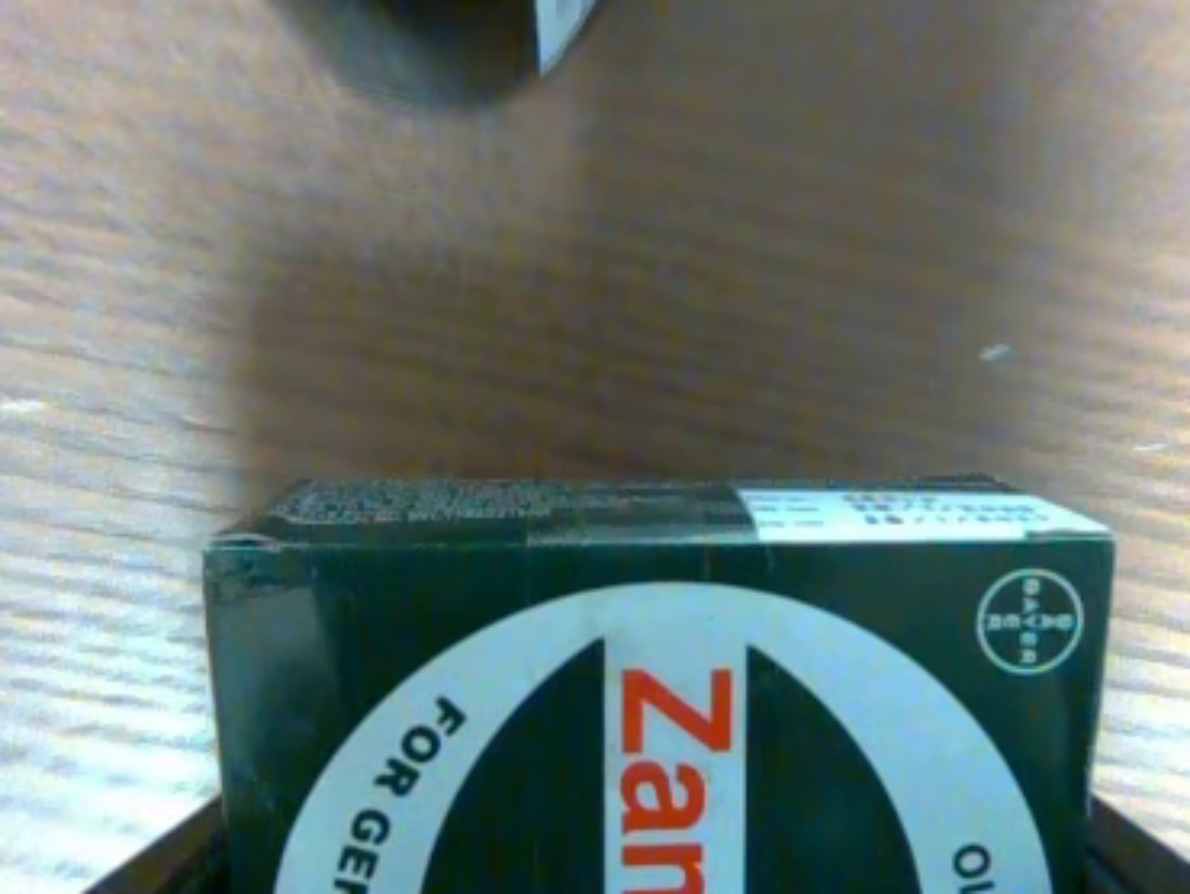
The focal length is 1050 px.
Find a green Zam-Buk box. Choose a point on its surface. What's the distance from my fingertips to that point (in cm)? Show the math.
Where the fingertips would meet: at (616, 832), depth ≈ 9.5 cm
Green Zam-Buk box: at (657, 731), depth ≈ 6.9 cm
Ahead = object depth − fingertip depth = 6.9 − 9.5 = -2.6 cm
Right of the fingertips ≈ 0.3 cm
Down from the fingertips ≈ -1.6 cm
Distance = √(ahead² + right² + down²) = √((-2.6)² + 0.3² + (-1.6)²) = 3.1 cm
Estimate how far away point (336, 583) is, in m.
0.068
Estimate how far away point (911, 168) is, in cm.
12.0
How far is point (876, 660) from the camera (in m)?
0.070
